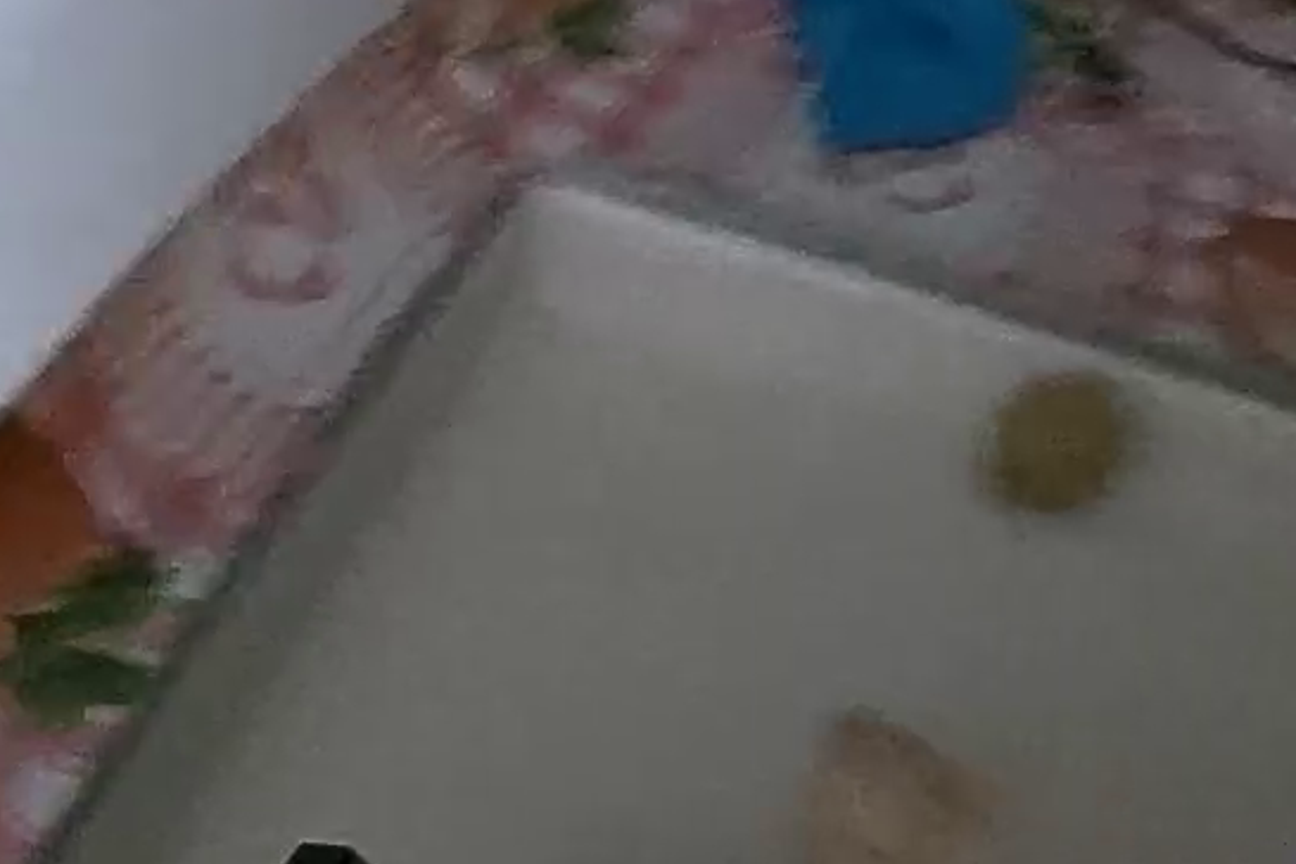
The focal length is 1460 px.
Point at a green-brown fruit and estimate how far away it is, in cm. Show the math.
Position in the image: (1062, 445)
Opposite edges: (1059, 371), (1059, 518)
Size in pixels = 518 - 371 = 147 px
True size ≈ 3.0 cm
Distance from the camera = focal length · true size / size in pixels = 1460 · 3.0 / 147 = 29.8 cm
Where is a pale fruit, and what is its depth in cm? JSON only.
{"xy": [896, 812], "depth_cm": 22.2}
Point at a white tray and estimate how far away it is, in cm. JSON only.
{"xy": [677, 345], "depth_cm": 32.0}
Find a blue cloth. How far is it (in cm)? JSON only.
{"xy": [907, 24], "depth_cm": 42.5}
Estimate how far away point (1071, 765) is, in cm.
26.1
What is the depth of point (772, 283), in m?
0.311
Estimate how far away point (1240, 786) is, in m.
0.264
